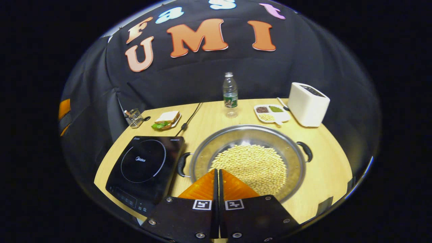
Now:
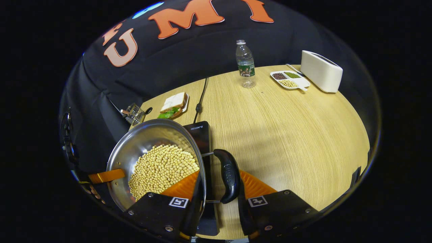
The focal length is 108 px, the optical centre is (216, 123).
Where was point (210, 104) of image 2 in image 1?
[194, 125]
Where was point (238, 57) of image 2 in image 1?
[225, 89]
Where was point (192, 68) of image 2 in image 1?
[192, 91]
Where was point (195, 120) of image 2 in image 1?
[177, 135]
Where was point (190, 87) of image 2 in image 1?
[184, 108]
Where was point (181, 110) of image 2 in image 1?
[171, 125]
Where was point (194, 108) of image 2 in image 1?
[180, 126]
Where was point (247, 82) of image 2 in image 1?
[230, 112]
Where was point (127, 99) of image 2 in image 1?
[133, 102]
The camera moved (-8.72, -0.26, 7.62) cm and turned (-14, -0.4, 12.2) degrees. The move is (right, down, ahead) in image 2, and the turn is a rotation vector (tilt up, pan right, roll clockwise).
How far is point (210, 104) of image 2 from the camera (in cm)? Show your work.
Same point in image 1: (194, 125)
Lens distortion: small
Corrected for the turn = (194, 125) rotated by (14, 0.4, -12.2) degrees = (192, 103)
Parallax in x = 192 - 210 = -18 px
Pixels from centre = 192 - 216 = -24 px
Depth = (focal length * move right - pixels from centre * move ahead) / parallax = (108 * (-8.72) - (-24) * 7.62) / (-18) = (-941.76 - (-182.88)) / (-18) = -758.88 / (-18) = 42.2 cm
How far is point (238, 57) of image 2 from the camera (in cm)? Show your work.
Same point in image 1: (225, 89)
Lens distortion: too large to triangulate
Estimated depth ~ 31.1 cm
